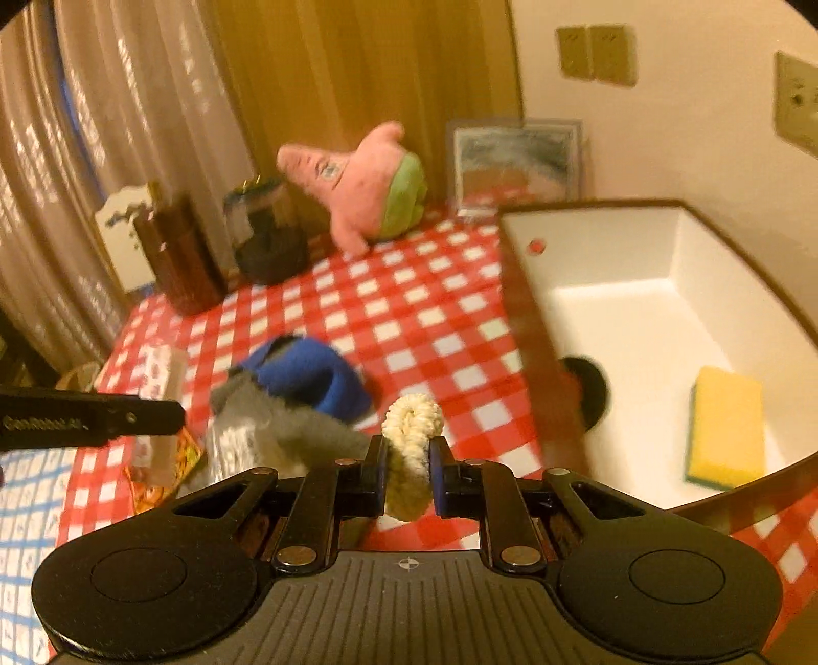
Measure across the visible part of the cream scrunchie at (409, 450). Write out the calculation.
True size ≈ 4.9 cm
Edge pixels: (398, 520), (417, 393)
Size in the image = √((417 − 398)² + (520 − 393)²) = 128 px
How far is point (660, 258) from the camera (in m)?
0.397
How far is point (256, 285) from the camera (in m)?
0.592
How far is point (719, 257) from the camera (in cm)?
29.5
